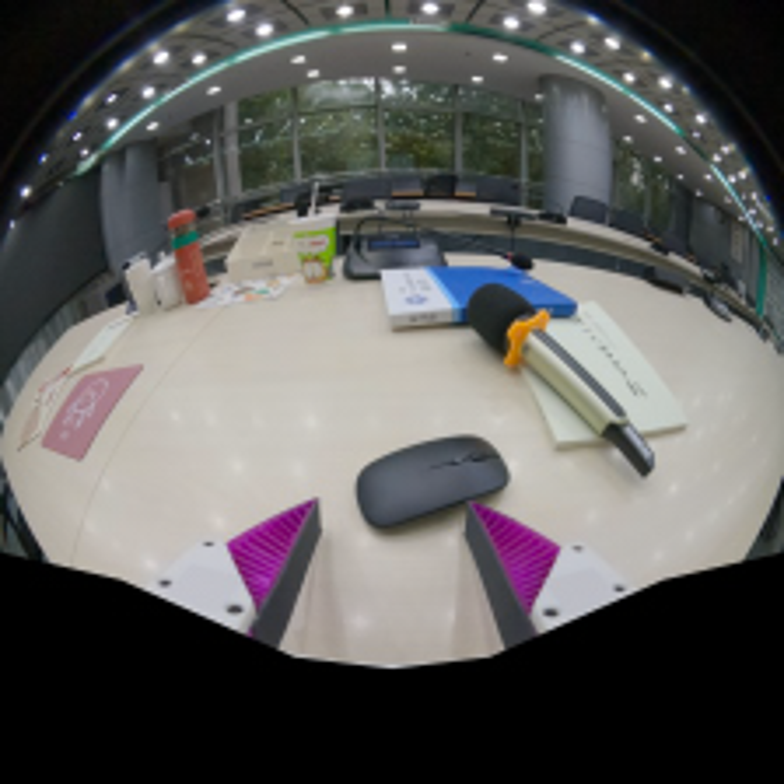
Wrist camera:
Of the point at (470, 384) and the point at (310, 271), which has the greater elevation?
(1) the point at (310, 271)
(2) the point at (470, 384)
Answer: (1) the point at (310, 271)
